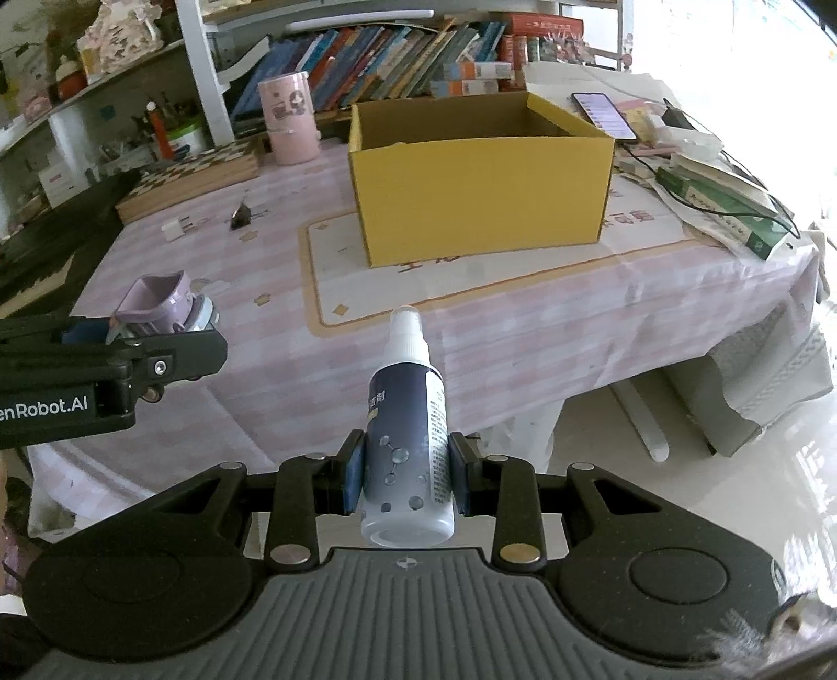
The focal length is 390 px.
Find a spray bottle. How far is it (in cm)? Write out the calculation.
Location: (405, 434)
Edge pixels: (366, 428), (447, 426)
Span in the image = √((447 − 366)² + (428 − 426)²) = 81 px
True span ≈ 2.8 cm
Distance from the camera = focal length × true span / span in the image = 390 × 2.8 / 81 = 13.5 cm
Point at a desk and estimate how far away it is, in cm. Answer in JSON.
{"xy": [523, 335], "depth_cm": 33.2}
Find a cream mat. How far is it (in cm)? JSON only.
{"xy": [335, 282], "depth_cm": 35.9}
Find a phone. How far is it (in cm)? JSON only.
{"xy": [601, 112], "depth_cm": 54.3}
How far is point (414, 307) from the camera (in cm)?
32.5
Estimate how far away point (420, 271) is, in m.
0.357
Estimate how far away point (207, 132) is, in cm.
73.7
